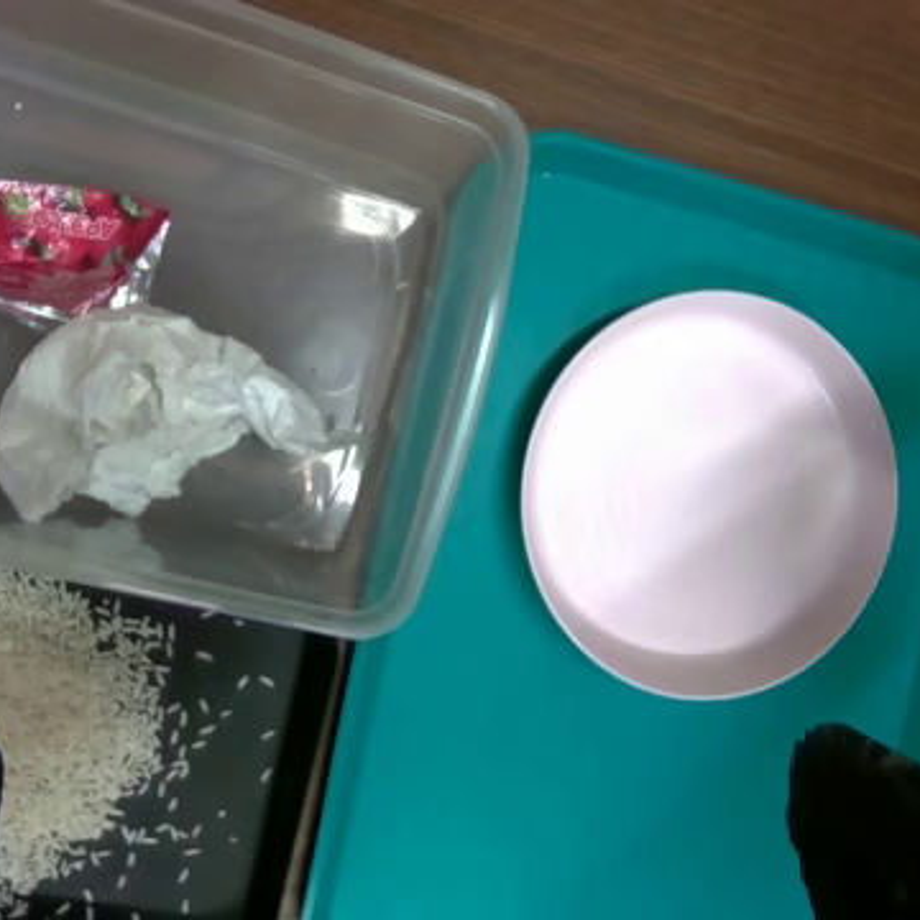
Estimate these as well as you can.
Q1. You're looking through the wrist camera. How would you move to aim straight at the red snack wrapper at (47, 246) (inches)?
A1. left 5 inches, up 0 inches

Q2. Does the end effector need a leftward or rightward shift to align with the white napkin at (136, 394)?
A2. left

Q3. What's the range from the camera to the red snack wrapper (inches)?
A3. 13 inches

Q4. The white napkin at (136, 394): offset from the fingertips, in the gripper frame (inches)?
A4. left 4 inches, down 2 inches, forward 9 inches

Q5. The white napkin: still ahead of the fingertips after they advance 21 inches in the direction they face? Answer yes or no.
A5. no

